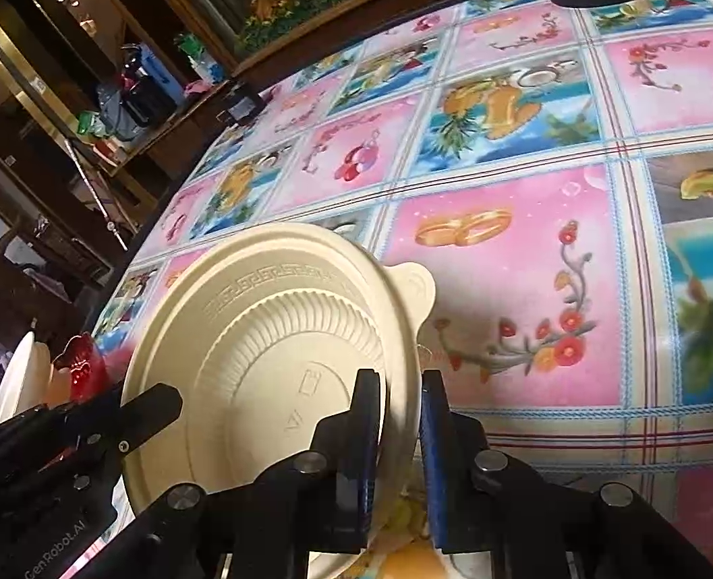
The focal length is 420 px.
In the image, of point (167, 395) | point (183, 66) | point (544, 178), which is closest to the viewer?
point (167, 395)

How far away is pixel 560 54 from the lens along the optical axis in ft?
0.855

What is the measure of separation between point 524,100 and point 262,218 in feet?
0.763

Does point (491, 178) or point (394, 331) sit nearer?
point (394, 331)

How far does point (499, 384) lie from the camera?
0.151m

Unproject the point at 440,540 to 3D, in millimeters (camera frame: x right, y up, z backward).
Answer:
(15, -47, -67)

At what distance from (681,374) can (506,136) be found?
181mm

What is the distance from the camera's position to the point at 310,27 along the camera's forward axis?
3.810ft

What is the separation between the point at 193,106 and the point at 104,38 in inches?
39.30

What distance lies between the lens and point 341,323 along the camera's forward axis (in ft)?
0.580

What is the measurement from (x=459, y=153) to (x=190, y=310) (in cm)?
18.7

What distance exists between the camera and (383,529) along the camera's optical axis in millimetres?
141

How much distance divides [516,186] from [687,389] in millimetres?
138

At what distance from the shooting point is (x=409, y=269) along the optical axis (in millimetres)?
133

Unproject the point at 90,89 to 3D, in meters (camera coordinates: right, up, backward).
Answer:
(-1.511, 1.080, -1.762)

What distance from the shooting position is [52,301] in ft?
3.944

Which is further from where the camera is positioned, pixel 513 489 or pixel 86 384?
pixel 86 384

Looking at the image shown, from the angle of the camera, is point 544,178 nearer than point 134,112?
Yes

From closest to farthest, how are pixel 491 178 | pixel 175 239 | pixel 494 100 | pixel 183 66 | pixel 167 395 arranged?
pixel 167 395, pixel 491 178, pixel 494 100, pixel 175 239, pixel 183 66

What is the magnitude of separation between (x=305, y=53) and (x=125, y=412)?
55.50 inches

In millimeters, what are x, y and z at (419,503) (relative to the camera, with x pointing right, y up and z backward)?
(22, -81, -140)

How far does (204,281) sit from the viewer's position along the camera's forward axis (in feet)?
0.607

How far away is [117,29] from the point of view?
5.150ft
